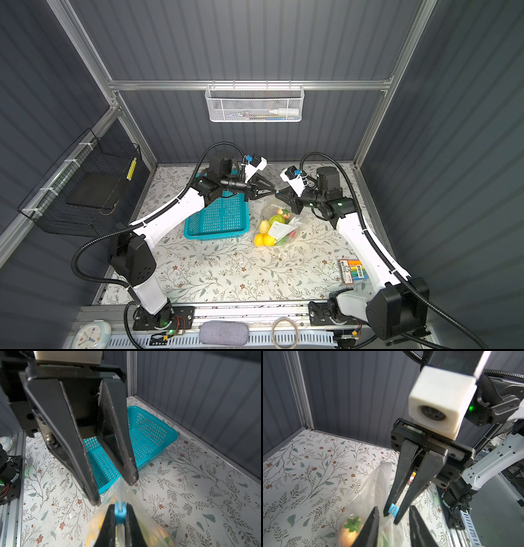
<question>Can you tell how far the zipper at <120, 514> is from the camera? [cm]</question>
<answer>roughly 8.3cm</answer>
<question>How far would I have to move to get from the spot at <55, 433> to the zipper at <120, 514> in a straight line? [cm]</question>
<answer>roughly 6.8cm</answer>
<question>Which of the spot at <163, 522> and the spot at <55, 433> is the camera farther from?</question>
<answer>the spot at <163, 522></answer>
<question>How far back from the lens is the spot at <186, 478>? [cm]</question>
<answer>roughly 42.0cm</answer>
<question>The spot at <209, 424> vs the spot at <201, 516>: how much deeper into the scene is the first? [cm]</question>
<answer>roughly 15.2cm</answer>
